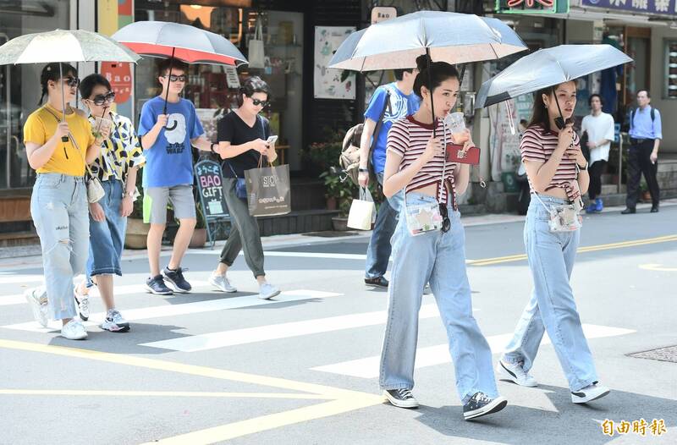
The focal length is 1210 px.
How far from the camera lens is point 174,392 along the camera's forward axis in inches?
269

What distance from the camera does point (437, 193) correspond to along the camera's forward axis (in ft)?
21.0

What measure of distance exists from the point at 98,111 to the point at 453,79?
338 centimetres

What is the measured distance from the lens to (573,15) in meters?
19.8

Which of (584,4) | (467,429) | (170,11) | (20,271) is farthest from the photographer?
(584,4)

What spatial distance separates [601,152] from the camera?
1980 centimetres

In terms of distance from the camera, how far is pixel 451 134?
6.46m

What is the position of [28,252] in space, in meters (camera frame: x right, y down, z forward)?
(-3.44, 0.33, 13.41)

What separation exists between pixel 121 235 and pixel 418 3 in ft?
34.8

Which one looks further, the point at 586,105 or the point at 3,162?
the point at 586,105

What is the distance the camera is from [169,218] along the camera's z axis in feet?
48.0

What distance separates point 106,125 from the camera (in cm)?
859

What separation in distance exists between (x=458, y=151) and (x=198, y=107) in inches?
402

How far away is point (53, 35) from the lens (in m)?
8.06

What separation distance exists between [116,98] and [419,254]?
8.68 meters

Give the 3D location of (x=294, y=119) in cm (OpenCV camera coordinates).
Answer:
(-67, -155, 1819)

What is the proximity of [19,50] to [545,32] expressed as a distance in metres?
14.9

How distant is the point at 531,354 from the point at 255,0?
36.6ft

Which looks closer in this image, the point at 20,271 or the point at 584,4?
the point at 20,271

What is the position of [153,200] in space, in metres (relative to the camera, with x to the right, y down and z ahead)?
(-1.58, -0.19, 10.33)

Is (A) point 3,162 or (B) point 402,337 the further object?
(A) point 3,162

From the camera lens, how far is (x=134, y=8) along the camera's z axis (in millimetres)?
14961

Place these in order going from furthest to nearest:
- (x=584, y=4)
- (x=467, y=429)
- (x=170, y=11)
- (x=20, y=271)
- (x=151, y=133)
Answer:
(x=584, y=4)
(x=170, y=11)
(x=20, y=271)
(x=151, y=133)
(x=467, y=429)
